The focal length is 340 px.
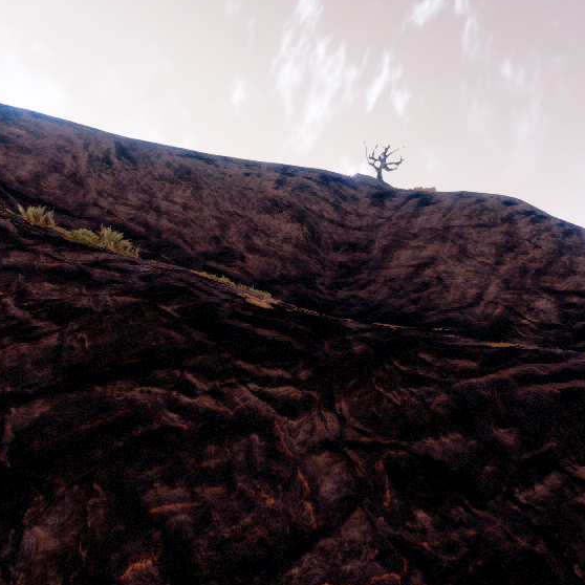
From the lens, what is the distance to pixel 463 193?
10117mm

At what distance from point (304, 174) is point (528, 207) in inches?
254

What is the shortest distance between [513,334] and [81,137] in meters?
10.6

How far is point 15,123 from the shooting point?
7.69m

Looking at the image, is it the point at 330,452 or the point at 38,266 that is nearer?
the point at 330,452

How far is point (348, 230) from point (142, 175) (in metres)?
5.94

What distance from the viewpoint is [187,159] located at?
10.1 metres

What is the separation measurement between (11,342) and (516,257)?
8764 millimetres

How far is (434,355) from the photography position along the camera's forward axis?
13.1 feet

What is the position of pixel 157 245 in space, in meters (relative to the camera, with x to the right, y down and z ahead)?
(-2.95, -1.03, 7.36)

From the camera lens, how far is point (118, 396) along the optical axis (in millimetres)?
2803

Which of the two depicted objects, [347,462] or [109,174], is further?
[109,174]

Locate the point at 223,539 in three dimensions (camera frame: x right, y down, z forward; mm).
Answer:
(-415, 1495, 2043)

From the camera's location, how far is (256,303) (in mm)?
4930

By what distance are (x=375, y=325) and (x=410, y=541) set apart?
3533 millimetres

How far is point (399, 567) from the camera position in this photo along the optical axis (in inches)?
81.1

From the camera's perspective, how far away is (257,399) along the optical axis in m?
3.10

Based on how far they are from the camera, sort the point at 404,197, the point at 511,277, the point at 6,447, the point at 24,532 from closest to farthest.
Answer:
the point at 24,532 → the point at 6,447 → the point at 511,277 → the point at 404,197

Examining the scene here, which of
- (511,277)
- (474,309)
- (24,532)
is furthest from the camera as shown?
(511,277)

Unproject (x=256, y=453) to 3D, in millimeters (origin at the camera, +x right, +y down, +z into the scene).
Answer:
(-280, 1252, 2621)

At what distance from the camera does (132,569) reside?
184 centimetres

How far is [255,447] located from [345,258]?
23.3 feet

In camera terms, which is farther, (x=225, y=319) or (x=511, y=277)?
(x=511, y=277)
